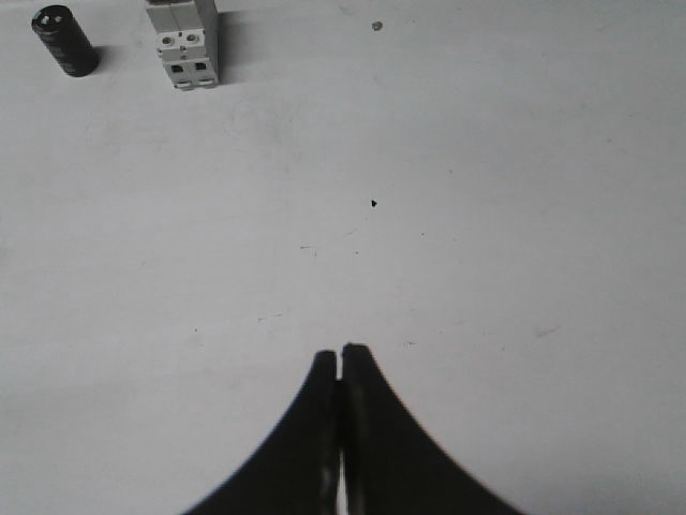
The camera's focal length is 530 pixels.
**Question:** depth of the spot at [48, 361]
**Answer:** About 33.3 centimeters

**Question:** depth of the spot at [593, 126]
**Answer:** About 39.3 centimeters

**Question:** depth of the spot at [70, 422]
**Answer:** About 31.6 centimeters

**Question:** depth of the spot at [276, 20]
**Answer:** About 45.1 centimeters

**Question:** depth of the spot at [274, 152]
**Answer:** About 39.4 centimeters

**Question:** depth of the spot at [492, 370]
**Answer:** About 31.9 centimeters

